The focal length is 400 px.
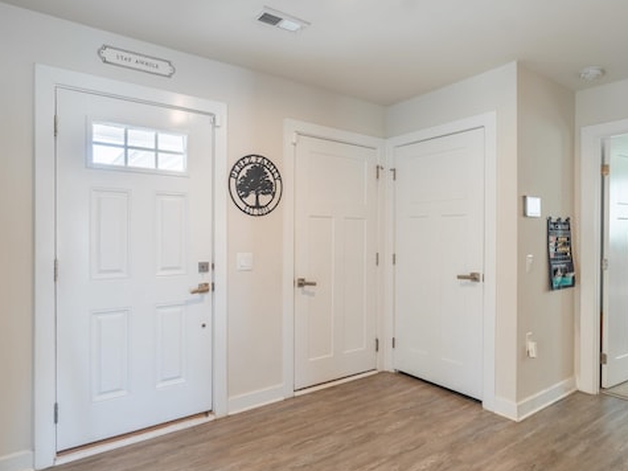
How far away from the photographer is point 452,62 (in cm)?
293

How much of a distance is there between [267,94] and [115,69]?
1.08 meters

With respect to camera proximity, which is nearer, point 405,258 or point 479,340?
point 479,340

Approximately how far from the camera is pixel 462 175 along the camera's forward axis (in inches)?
128

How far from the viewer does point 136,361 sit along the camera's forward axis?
7.92ft

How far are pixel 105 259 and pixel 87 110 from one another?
2.90 ft

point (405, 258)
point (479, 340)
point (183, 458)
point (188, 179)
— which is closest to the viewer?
point (183, 458)

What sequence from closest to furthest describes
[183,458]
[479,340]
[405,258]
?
[183,458] < [479,340] < [405,258]

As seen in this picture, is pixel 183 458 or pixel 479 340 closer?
pixel 183 458

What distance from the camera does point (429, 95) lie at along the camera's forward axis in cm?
349

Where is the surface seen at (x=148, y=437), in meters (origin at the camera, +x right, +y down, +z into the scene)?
(-1.05, 1.27, 2.41)

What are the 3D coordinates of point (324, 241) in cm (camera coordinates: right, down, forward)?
(8, 5, 337)

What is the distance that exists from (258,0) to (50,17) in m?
1.18

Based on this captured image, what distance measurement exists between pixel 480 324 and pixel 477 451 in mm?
965

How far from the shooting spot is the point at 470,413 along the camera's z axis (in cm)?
294

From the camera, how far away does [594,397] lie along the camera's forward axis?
3.32 meters

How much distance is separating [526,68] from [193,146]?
2415 millimetres

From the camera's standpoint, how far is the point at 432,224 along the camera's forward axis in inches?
136

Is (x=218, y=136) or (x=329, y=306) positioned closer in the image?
(x=218, y=136)

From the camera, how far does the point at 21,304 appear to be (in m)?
2.03

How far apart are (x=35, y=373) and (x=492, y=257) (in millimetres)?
3045

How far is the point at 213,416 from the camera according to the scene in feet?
8.89

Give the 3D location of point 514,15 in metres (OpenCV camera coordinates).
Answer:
(1.10, -1.21, 2.35)
